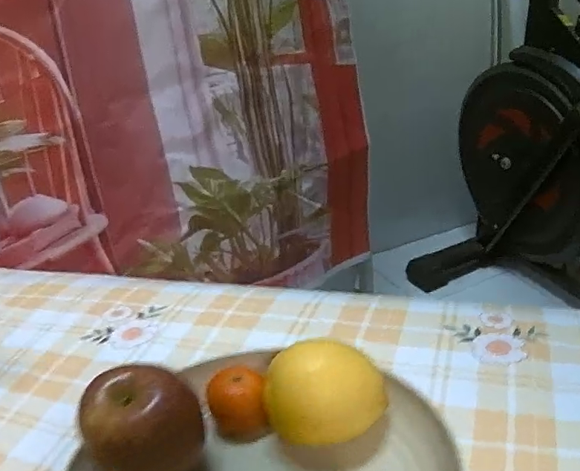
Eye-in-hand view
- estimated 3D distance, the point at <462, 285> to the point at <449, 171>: 0.35 metres
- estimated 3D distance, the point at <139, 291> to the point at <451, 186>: 1.24 metres
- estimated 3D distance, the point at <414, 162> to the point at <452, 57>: 0.32 metres
